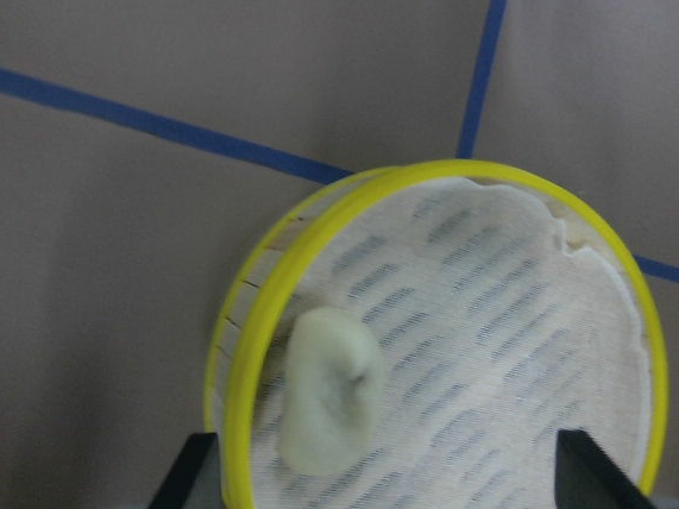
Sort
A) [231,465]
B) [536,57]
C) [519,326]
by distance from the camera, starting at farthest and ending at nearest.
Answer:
[536,57] → [519,326] → [231,465]

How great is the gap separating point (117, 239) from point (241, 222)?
5.5 cm

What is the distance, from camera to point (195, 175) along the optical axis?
0.830 feet

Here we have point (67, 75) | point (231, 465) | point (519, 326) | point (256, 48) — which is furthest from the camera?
point (519, 326)

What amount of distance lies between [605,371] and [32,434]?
0.901 feet

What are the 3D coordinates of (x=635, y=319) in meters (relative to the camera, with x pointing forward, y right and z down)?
(0.288, 0.155, 0.034)

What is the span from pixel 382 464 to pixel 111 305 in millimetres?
143

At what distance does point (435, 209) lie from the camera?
0.26m

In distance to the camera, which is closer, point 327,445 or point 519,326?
point 327,445

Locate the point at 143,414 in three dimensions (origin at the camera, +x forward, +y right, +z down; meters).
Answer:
(0.249, -0.088, 0.072)

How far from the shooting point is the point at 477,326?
0.897 ft

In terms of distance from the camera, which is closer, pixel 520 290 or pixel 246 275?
pixel 246 275

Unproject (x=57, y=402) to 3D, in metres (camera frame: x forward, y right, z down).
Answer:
(0.236, -0.120, 0.063)

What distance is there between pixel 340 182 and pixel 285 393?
0.10 meters

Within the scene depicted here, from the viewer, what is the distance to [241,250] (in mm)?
261

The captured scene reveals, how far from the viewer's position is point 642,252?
0.35m

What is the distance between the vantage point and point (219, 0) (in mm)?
253

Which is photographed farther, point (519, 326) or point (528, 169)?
point (528, 169)

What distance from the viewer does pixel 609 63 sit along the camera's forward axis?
1.109ft

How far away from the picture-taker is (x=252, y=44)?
259mm

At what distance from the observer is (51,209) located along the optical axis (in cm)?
23.2

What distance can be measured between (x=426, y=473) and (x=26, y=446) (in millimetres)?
177

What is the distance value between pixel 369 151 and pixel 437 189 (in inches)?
1.84
